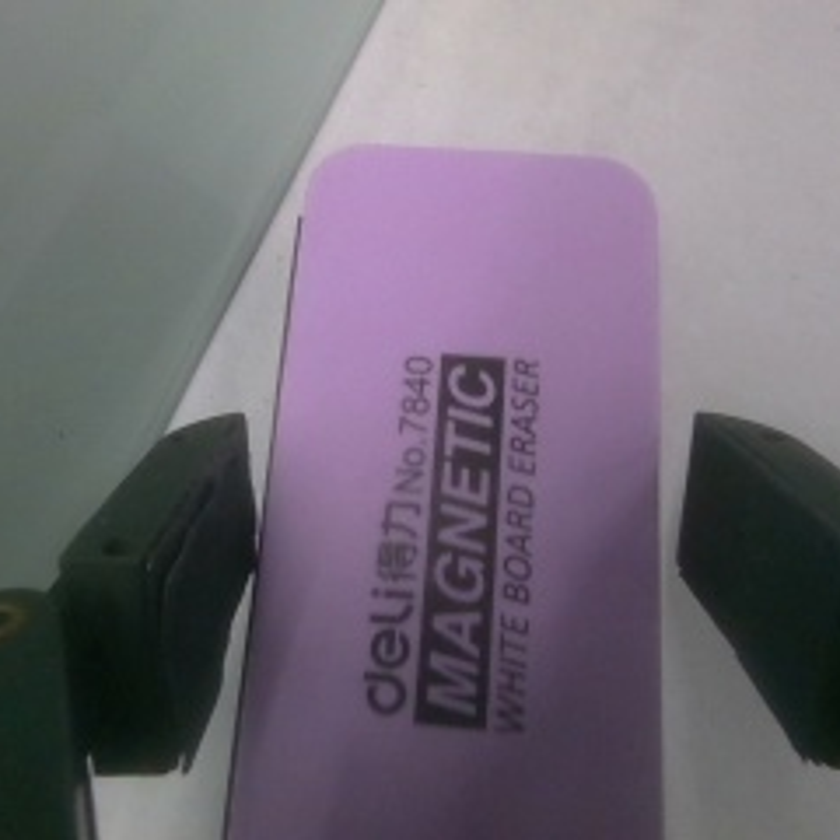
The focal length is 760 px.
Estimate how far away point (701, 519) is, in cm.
9.0
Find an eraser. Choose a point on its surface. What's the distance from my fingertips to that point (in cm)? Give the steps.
Where the fingertips would meet: pixel (460, 470), depth ≈ 11.4 cm
Eraser: pixel (477, 460), depth ≈ 8.4 cm
Ahead = object depth - fingertip depth = 8.4 - 11.4 = -3.0 cm
Right of the fingertips ≈ -0.1 cm
Down from the fingertips ≈ -0.3 cm
Straight-line distance = sqrt(ahead^2 + right^2 + down^2) = sqrt((-3.0)^2 + (-0.1)^2 + (-0.3)^2) = 3.0 cm
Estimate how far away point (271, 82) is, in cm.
12.8
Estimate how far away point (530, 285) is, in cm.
8.9
